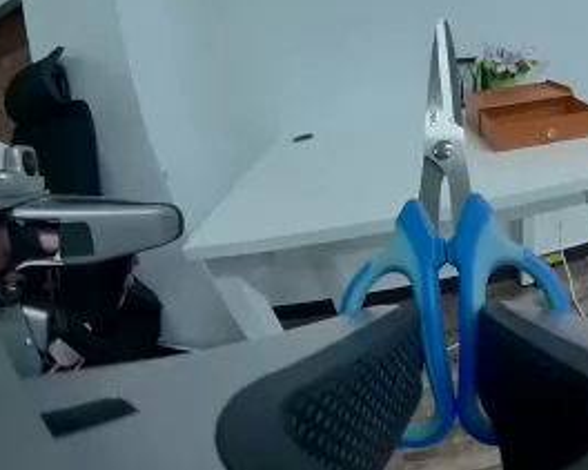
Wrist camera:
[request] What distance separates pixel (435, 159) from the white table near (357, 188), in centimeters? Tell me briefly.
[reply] Between pixel (435, 159) and the white table near (357, 188), the distance is 54.2 centimeters.
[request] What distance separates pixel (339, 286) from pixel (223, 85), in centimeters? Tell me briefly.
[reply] Between pixel (339, 286) and pixel (223, 85), the distance is 91.9 centimeters.
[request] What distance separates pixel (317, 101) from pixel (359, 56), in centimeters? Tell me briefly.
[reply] Between pixel (317, 101) and pixel (359, 56), the distance is 20.4 centimeters.
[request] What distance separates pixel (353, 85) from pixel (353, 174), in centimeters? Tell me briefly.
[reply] Between pixel (353, 85) and pixel (353, 174), the distance is 46.5 centimeters.
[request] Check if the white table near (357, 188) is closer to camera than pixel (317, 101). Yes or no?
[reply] yes
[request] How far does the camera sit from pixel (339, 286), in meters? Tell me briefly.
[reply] Pixel (339, 286) lies at roughly 1.518 meters from the camera.
